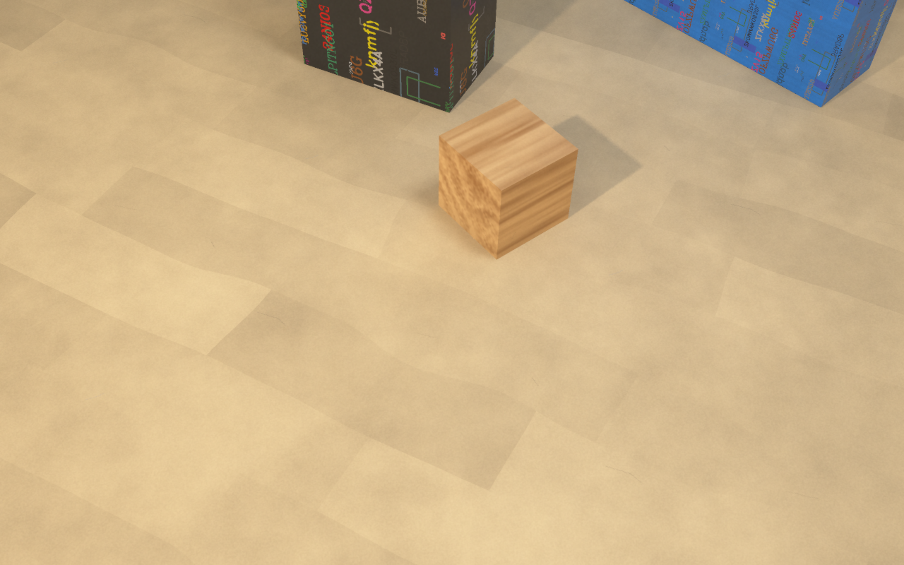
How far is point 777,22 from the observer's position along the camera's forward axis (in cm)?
59.6

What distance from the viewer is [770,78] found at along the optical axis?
0.622 m

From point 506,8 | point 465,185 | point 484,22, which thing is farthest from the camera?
point 506,8

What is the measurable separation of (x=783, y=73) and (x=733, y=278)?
0.169 metres

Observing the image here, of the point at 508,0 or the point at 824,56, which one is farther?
the point at 508,0

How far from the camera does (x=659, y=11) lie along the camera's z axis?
25.94 inches

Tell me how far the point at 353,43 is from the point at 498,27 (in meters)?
0.112

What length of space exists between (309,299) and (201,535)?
133 millimetres

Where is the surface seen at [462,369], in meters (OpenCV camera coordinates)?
(0.005, 0.041, 0.477)

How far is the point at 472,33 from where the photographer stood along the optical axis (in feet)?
1.923

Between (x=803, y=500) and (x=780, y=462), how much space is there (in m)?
0.020

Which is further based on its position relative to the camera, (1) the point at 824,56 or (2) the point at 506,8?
(2) the point at 506,8

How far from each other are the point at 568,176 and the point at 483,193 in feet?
0.158

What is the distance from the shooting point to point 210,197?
0.550m

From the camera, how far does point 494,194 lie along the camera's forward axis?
1.615 feet

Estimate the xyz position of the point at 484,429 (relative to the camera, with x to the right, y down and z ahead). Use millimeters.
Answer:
(15, 67, 455)

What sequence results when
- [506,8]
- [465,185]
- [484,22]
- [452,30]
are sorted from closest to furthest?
[465,185], [452,30], [484,22], [506,8]

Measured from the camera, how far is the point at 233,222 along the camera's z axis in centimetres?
53.7

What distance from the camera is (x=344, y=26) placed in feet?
1.929

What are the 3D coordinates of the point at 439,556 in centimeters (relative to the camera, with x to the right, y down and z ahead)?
(-0.5, 11.4, 41.5)

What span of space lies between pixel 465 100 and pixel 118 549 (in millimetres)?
328

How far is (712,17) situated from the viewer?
0.629 meters
